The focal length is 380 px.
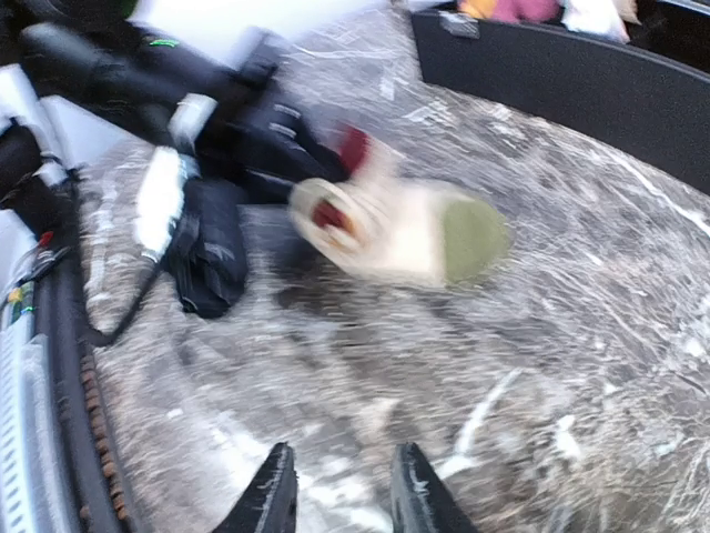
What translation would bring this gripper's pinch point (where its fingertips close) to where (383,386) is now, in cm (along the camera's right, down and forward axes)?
(1.6, 0.0, 6.6)

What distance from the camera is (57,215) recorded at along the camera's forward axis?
1.169ft

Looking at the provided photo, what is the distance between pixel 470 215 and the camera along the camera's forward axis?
0.190 metres

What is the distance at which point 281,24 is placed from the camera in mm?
604

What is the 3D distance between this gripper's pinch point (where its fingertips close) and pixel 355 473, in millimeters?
54

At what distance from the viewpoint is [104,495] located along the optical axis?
151 mm

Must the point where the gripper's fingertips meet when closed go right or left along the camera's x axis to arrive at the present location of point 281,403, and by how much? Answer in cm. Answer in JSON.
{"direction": "left", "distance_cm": 3.0}

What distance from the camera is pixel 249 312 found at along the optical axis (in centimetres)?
20.8

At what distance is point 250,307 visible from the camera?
211 mm

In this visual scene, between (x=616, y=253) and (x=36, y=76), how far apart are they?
12.06 inches

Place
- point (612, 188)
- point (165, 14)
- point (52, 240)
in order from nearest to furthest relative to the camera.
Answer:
point (612, 188) < point (52, 240) < point (165, 14)

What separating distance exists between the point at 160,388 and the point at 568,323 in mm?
213

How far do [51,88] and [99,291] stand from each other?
0.180m

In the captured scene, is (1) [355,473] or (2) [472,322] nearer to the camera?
(1) [355,473]

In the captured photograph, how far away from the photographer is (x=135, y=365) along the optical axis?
0.670 ft

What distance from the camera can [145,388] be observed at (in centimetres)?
19.2

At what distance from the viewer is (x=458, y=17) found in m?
0.249

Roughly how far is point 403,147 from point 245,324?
17.2cm

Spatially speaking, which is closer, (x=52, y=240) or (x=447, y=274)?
(x=447, y=274)

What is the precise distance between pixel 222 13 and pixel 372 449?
0.684 metres

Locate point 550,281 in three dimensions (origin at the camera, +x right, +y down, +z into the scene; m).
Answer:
(0.101, 0.007, 0.168)

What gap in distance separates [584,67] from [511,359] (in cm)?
19.8

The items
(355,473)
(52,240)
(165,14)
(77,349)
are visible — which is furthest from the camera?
(165,14)

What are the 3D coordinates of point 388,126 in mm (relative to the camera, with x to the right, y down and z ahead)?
(37, -117, 300)

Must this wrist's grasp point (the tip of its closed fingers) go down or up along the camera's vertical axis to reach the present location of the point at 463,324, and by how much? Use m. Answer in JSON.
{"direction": "up", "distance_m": 0.026}

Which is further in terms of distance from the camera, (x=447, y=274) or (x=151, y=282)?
(x=151, y=282)

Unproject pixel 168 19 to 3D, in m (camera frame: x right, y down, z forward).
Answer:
(-0.292, -0.409, 0.490)
